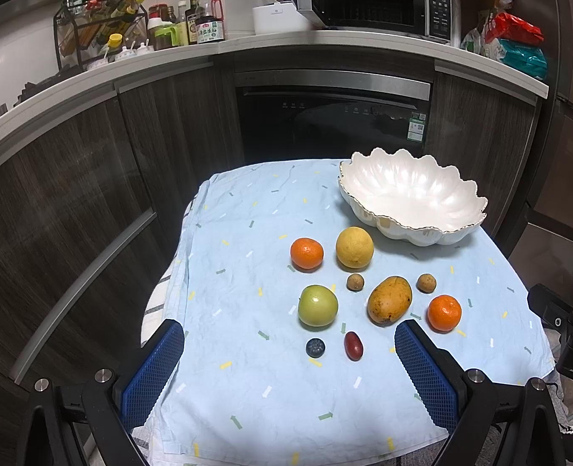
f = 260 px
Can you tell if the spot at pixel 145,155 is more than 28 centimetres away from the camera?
Yes
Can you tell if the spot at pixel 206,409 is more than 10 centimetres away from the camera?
Yes
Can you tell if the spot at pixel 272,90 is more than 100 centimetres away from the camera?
No
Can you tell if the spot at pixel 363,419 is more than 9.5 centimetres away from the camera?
Yes
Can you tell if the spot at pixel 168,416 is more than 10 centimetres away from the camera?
Yes
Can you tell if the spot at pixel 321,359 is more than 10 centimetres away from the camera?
Yes
